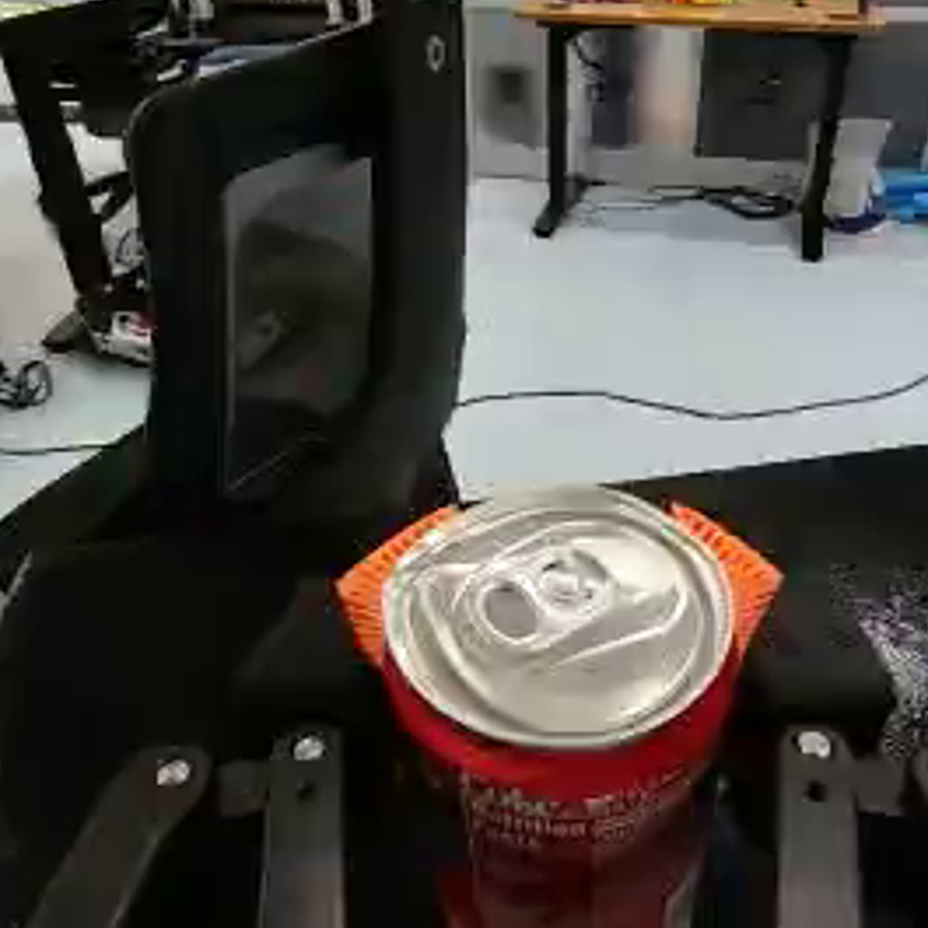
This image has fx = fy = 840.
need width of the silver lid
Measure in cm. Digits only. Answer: 5.5
